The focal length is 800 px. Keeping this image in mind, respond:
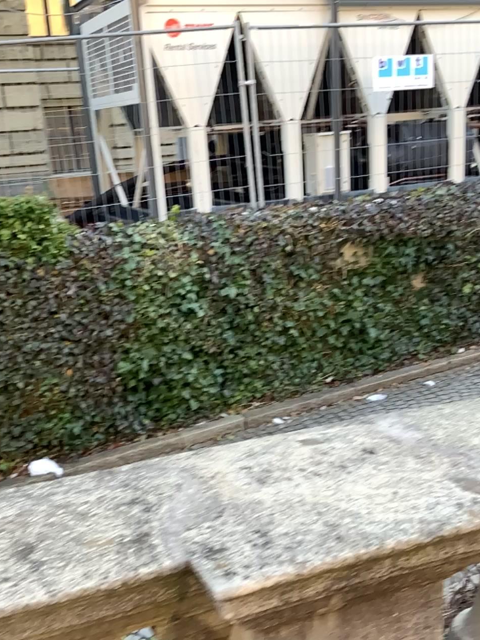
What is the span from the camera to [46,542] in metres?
1.07

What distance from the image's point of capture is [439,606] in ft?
4.38

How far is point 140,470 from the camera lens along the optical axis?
1.30 meters

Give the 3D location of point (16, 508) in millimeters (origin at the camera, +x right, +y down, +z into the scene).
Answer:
(-328, 277, 1167)

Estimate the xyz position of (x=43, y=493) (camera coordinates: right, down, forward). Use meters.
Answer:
(-0.30, 0.27, 1.22)

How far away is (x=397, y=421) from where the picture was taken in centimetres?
147

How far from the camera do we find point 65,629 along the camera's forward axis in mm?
1040

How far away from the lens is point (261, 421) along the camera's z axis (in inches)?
60.7

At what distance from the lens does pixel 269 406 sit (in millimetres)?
1651

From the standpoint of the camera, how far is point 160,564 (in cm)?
103

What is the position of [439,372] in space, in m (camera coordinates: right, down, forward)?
(0.44, 0.12, 1.76)

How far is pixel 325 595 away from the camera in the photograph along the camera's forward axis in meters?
1.14
